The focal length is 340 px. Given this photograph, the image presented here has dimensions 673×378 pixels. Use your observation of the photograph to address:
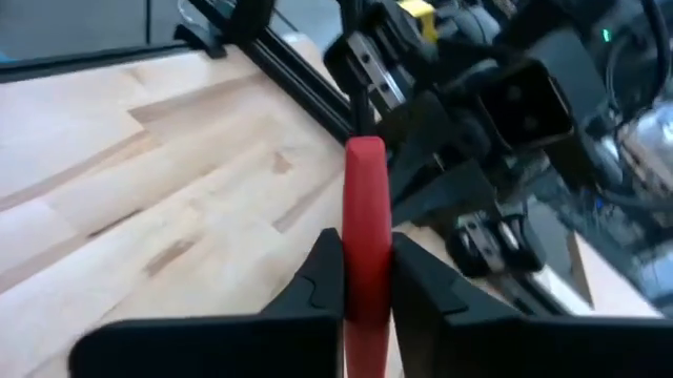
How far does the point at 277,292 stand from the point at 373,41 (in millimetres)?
200

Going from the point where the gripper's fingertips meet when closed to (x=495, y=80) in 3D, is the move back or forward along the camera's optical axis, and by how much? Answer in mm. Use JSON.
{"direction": "forward", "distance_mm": 71}

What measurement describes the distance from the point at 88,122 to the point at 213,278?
16.3cm

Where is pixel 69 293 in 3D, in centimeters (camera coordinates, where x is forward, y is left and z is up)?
(19.8, 16.0, -6.1)

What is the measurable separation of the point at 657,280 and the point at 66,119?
342.4 centimetres

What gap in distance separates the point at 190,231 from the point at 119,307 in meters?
0.072

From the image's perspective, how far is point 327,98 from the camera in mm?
482

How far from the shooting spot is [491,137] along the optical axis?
195mm

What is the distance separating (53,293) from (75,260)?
0.073ft

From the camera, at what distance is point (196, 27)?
1.378ft

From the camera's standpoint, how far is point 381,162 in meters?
0.093

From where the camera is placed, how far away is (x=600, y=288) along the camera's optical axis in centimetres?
76.0

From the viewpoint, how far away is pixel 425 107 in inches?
7.06

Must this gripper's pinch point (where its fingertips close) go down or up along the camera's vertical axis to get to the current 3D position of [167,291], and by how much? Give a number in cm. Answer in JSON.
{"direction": "down", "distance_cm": 5.0}

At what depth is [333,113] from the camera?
0.462m

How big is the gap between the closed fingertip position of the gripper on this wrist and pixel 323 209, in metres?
0.258

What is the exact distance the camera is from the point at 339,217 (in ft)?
1.220

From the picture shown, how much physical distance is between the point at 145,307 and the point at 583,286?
852mm

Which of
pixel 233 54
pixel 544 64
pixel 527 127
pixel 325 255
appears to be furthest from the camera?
pixel 233 54

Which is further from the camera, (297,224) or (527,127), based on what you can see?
(297,224)

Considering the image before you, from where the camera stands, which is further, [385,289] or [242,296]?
[242,296]

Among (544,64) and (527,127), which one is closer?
(544,64)

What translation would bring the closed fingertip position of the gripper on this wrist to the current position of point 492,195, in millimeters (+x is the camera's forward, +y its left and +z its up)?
(81, -75, 16)

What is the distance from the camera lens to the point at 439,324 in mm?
66

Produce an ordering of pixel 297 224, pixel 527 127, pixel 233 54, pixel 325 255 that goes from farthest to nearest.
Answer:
pixel 233 54 → pixel 297 224 → pixel 527 127 → pixel 325 255

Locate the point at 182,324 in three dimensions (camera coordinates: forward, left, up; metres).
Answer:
(0.035, 0.016, -0.014)

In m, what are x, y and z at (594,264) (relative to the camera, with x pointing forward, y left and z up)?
(0.839, -0.634, -0.184)
